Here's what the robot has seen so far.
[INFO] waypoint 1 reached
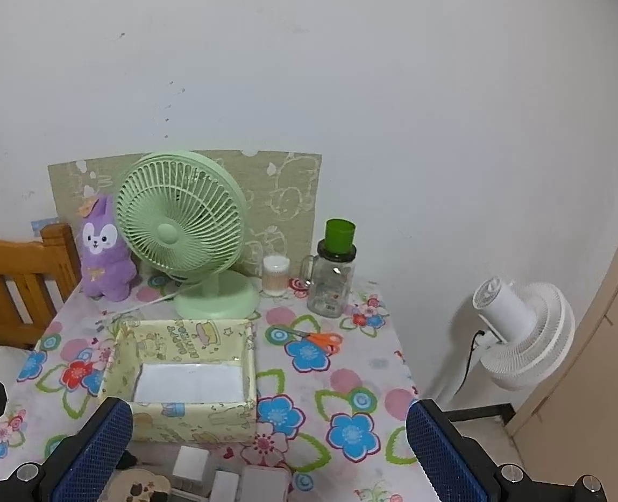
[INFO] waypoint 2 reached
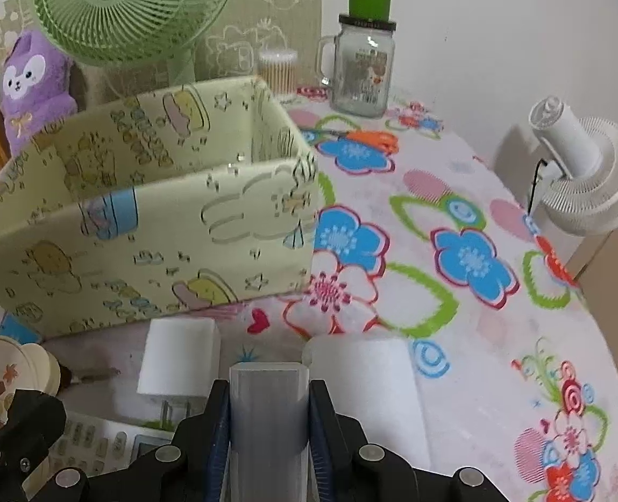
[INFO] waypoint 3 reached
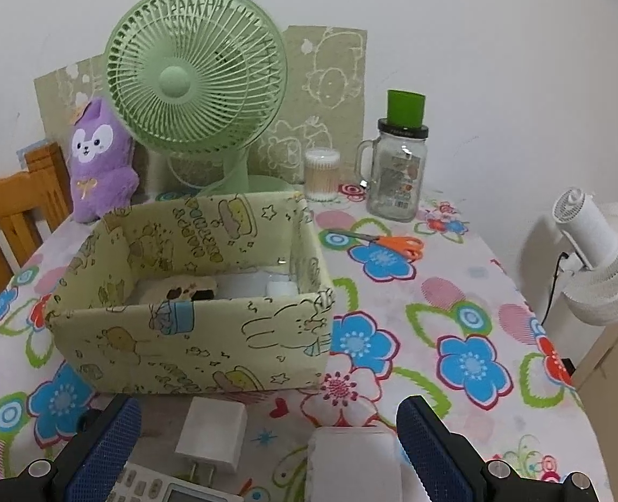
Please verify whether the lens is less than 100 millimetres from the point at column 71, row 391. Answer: No
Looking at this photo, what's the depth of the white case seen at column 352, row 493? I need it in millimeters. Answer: 151 millimetres
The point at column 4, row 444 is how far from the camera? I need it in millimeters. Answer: 158 millimetres
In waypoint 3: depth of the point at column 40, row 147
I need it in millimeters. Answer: 466 millimetres
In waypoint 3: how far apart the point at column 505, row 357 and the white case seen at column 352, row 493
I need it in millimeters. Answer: 217 millimetres
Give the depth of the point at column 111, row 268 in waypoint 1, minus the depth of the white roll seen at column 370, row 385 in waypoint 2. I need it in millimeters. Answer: 450 millimetres
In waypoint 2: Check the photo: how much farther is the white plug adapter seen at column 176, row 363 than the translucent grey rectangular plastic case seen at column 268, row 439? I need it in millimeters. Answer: 59 millimetres
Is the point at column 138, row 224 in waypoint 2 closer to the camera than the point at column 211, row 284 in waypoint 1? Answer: Yes
